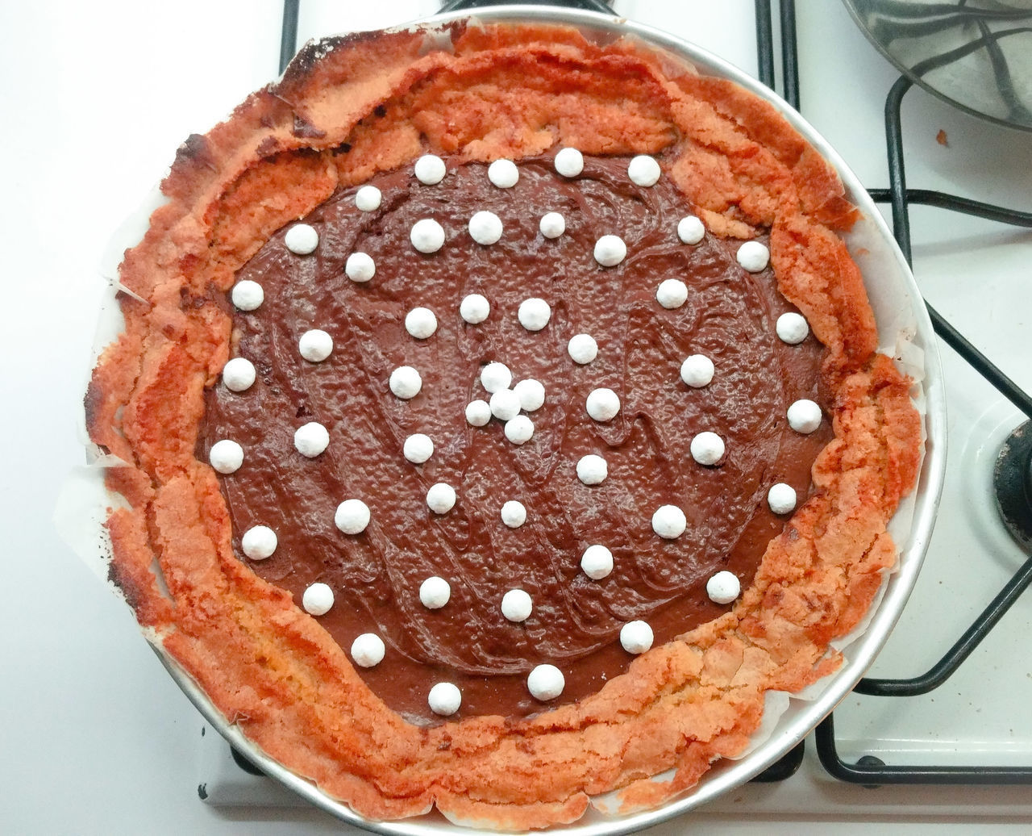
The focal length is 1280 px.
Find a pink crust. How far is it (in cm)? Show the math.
Location: (488, 118)
Endpoints: (339, 43), (637, 806)
Size in pixels = sqrt((637 - 339)^2 + (806 - 43)^2) = 819 px
Actual size: about 27.5 cm
Distance = focal length * actual size / size in pixels = 1280 * 27.5 / 819 = 43.0 cm
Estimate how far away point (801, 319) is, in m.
0.444
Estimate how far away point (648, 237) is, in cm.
45.1
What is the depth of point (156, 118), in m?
0.510
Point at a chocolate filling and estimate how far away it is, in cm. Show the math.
Location: (487, 453)
Endpoints: (198, 453), (817, 386)
Size in pixels = sqrt((817 - 198)^2 + (453 - 386)^2) = 623 px
Actual size: about 21.3 cm
Distance = focal length * actual size / size in pixels = 1280 * 21.3 / 623 = 43.8 cm
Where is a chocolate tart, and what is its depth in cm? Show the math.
Location: (371, 423)
Endpoints: (210, 131), (767, 689)
Size in pixels = sqrt((767 - 210)^2 + (689 - 131)^2) = 788 px
Actual size: about 26.9 cm
Distance = focal length * actual size / size in pixels = 1280 * 26.9 / 788 = 43.7 cm
